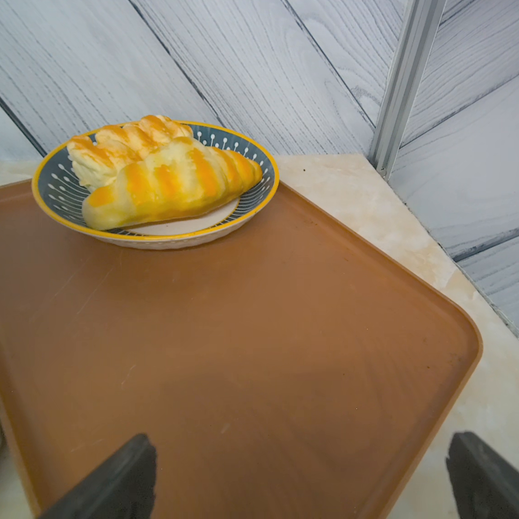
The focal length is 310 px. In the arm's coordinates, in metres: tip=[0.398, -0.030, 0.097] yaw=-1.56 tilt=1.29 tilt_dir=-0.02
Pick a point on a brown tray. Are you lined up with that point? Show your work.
Brown tray: pixel (267, 347)
Going straight down, the gripper lands at: (286, 505)
Gap right in the image ≈ -0.018 m
Gap up in the image ≈ 0.083 m
Image right, in the arm's axes = (cos(yaw), sin(yaw)) = (cos(-1.56), sin(-1.56)) = (0.011, -1.000)
Image up, in the arm's axes = (-sin(yaw), cos(yaw)) = (1.000, 0.011)
Move = gap right × image right + gap up × image up = -0.018 × (0.011, -1.000) + 0.083 × (1.000, 0.011) = (0.083, 0.019) m
New position = tip + move = (0.398, -0.030) + (0.083, 0.019) = (0.481, -0.011) m
Length of the move = √(0.083² + 0.019²) = 0.085 m
Lined up (within 0.02 m)? 0.085 ≥ 0.02, so no
